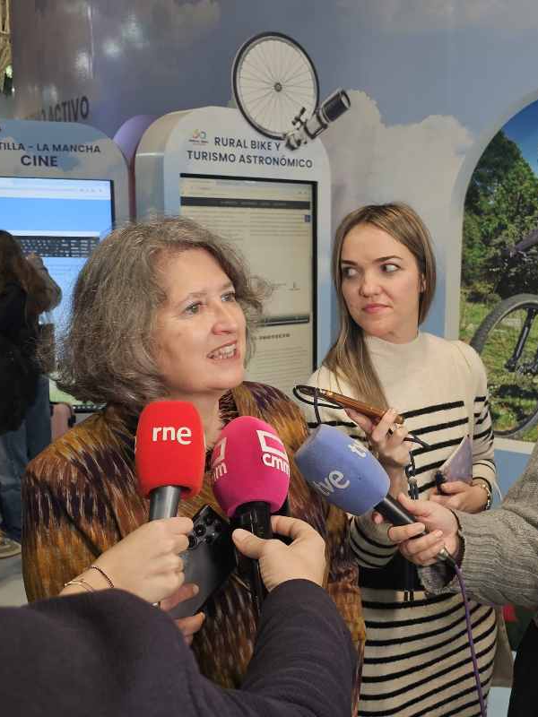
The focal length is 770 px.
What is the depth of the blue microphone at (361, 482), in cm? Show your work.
Edges: (309, 434), (409, 525)
Actual size across the view ≈ 23.0 cm
Size in pixels = √((409 - 309)² + (525 - 434)²) = 135 px
Depth = focal length × actual size / size in pixels = 770 × 23.0 / 135 = 131.2 cm
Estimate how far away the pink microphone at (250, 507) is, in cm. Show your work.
Edges: (256, 418), (256, 605)
Actual size across the view ≈ 27.4 cm
Size in pixels = 605 - 418 = 187 px
Depth = focal length × actual size / size in pixels = 770 × 27.4 / 187 = 112.8 cm
